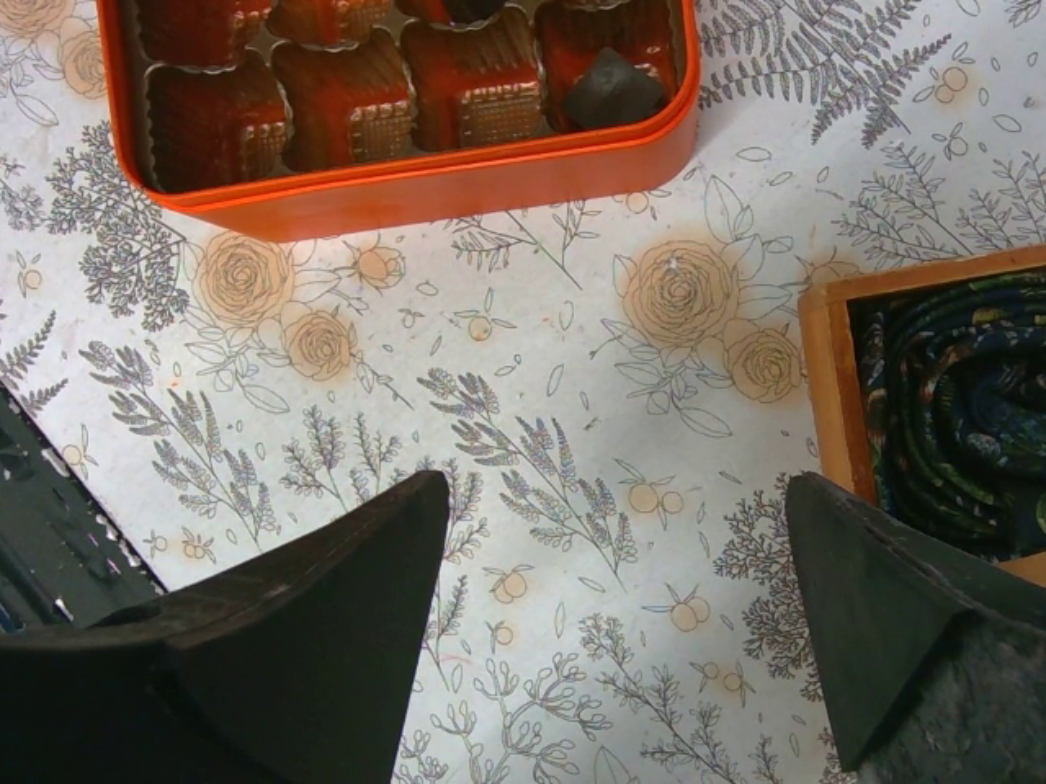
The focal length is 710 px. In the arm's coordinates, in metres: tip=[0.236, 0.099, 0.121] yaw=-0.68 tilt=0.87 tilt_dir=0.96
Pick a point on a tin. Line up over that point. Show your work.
Tin: pixel (411, 180)
Going straight down, the gripper lands at: (646, 446)
Error right in the picture ~ -0.071 m
Error up in the picture ~ 0.088 m
Picture right, in the arm's axes = (cos(yaw), sin(yaw)) = (cos(-0.68), sin(-0.68)) = (0.778, -0.629)
Picture up, in the arm's axes = (-sin(yaw), cos(yaw)) = (0.629, 0.778)
Move = error right * picture right + error up * picture up = -0.071 * (0.778, -0.629) + 0.088 * (0.629, 0.778) = (0.000, 0.113) m
New position = tip + move = (0.236, 0.099) + (0.000, 0.113) = (0.236, 0.212) m
Distance to move = sqrt(0.000**2 + 0.113**2) = 0.113 m
Already lined up (within 0.02 m)? 0.113 >= 0.02, so no
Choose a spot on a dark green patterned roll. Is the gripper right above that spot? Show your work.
Dark green patterned roll: pixel (1014, 409)
Going straight down, the gripper lands at: (646, 446)
Error right in the picture ~ 0.105 m
Error up in the picture ~ 0.016 m
Picture right, in the arm's axes = (cos(yaw), sin(yaw)) = (cos(-0.68), sin(-0.68)) = (0.778, -0.629)
Picture up, in the arm's axes = (-sin(yaw), cos(yaw)) = (0.629, 0.778)
Move = error right * picture right + error up * picture up = 0.105 * (0.778, -0.629) + 0.016 * (0.629, 0.778) = (0.092, -0.054) m
New position = tip + move = (0.236, 0.099) + (0.092, -0.054) = (0.328, 0.045) m
Distance to move = sqrt(0.092**2 + (-0.054)**2) = 0.107 m
Lined up (within 0.02 m)? 0.107 >= 0.02, so no
